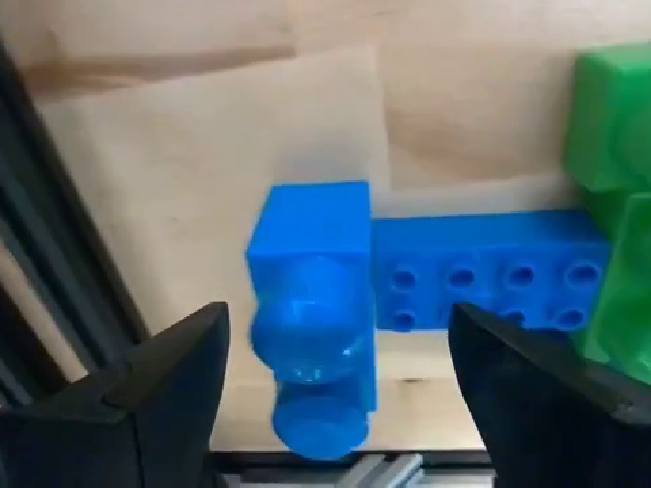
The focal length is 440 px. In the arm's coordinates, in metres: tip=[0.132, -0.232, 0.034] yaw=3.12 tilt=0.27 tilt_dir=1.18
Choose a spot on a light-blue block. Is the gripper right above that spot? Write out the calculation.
Light-blue block: pixel (308, 250)
Spot straight below the gripper: (344, 324)
Offset right in the picture ~ -0.009 m
Offset up in the picture ~ 0.019 m
Picture right, in the arm's axes = (cos(yaw), sin(yaw)) = (cos(3.12), sin(3.12)) = (-1.000, 0.022)
Picture up, in the arm's axes = (-sin(yaw), cos(yaw)) = (-0.022, -1.000)
Move = offset right * picture right + offset up * picture up = -0.009 * (-1.000, 0.022) + 0.019 * (-0.022, -1.000) = (0.009, -0.019) m
Goal = tip + move = (0.132, -0.232) + (0.009, -0.019) = (0.141, -0.251) m
Length of the move = sqrt(0.009**2 + (-0.019)**2) = 0.021 m
Lined up (within 0.02 m)? 0.021 >= 0.02, so no
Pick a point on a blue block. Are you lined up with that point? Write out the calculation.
Blue block: pixel (516, 263)
Spot straight below the gripper: (344, 324)
Offset right in the picture ~ 0.046 m
Offset up in the picture ~ 0.005 m
Picture right, in the arm's axes = (cos(yaw), sin(yaw)) = (cos(3.12), sin(3.12)) = (-1.000, 0.022)
Picture up, in the arm's axes = (-sin(yaw), cos(yaw)) = (-0.022, -1.000)
Move = offset right * picture right + offset up * picture up = 0.046 * (-1.000, 0.022) + 0.005 * (-0.022, -1.000) = (-0.046, -0.004) m
Goal = tip + move = (0.132, -0.232) + (-0.046, -0.004) = (0.086, -0.236) m
Length of the move = sqrt((-0.046)**2 + (-0.004)**2) = 0.046 m
Lined up (within 0.02 m)? 0.046 >= 0.02, so no
